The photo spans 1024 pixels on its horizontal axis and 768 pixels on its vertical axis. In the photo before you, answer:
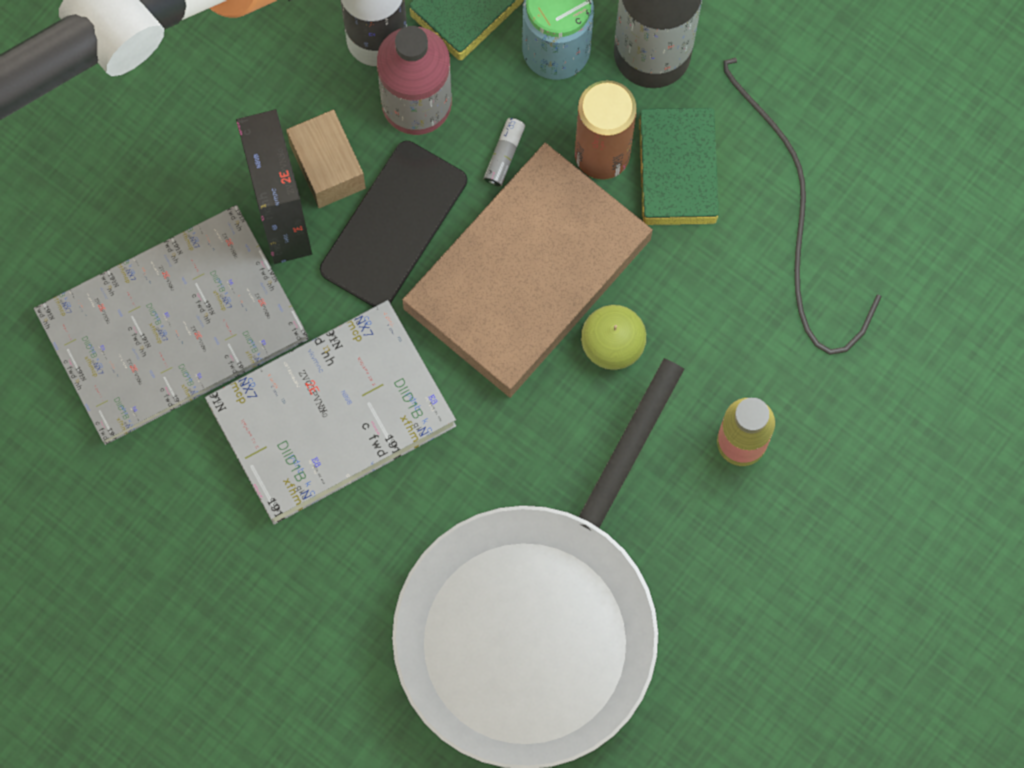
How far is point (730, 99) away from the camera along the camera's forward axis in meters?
2.594

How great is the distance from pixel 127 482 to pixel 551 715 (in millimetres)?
452

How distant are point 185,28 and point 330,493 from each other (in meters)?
0.488

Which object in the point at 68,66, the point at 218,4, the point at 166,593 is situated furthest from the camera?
the point at 166,593

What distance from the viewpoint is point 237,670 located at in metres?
2.452

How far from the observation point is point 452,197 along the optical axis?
2.559 metres

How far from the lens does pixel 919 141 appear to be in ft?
8.478

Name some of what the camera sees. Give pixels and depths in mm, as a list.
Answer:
- box (274, 186): 2392 mm
- block (326, 158): 2530 mm

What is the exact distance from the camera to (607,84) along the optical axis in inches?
96.65

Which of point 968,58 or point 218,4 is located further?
point 968,58

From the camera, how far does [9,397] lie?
8.255ft

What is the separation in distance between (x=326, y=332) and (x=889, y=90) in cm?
59.6

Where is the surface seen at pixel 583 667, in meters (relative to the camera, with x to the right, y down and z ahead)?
(0.066, 0.260, 2.450)

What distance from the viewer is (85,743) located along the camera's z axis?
95.86 inches

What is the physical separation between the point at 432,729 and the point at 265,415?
33.5cm

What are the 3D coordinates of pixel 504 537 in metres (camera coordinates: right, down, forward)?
(-0.007, 0.142, 2.471)

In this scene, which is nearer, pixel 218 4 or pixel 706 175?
pixel 218 4

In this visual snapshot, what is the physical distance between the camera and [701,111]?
256.2 centimetres
